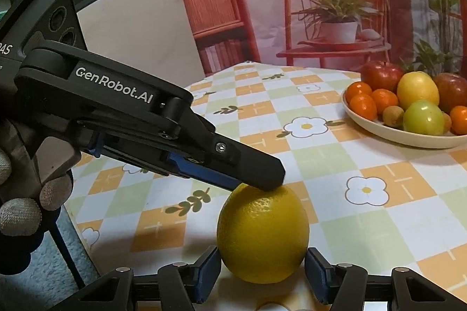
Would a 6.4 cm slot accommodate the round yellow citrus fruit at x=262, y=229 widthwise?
yes
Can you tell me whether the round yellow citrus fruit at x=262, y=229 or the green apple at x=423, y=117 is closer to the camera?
the round yellow citrus fruit
